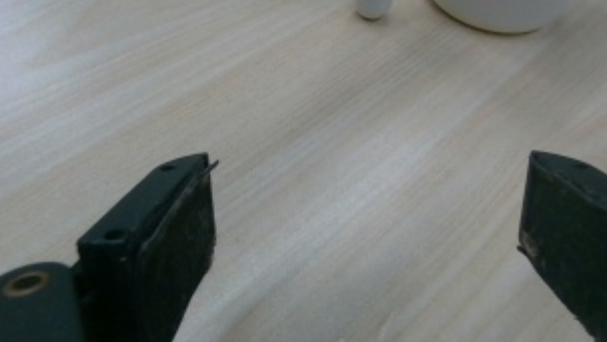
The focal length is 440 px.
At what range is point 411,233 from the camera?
0.462ft

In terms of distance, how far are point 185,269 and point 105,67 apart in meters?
0.125

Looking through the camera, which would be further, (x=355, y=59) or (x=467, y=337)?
(x=355, y=59)

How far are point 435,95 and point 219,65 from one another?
0.090 meters

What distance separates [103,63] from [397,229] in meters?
0.133

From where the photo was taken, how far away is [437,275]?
0.133m

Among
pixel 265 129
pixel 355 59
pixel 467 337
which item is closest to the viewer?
pixel 467 337

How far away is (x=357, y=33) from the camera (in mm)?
194

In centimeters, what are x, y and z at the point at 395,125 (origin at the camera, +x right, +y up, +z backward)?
(3.6, 1.8, -16.5)

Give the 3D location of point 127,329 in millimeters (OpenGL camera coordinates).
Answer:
(-26, -24, -69)

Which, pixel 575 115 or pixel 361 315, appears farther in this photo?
pixel 575 115

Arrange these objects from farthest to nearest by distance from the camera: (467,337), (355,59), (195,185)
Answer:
(355,59), (467,337), (195,185)

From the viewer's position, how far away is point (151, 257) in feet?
0.230

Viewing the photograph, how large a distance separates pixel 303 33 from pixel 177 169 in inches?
4.79

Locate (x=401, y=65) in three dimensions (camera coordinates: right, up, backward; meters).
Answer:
(0.042, 0.046, -0.183)

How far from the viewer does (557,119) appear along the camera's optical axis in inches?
6.64

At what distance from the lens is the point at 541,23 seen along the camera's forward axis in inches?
7.50

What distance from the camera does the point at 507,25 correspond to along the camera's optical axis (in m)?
0.189

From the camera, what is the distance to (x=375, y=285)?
13.1cm

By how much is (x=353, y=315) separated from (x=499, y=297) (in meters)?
0.045

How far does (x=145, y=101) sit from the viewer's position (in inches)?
6.63

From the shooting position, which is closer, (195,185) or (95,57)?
(195,185)

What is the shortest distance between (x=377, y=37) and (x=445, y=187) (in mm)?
80
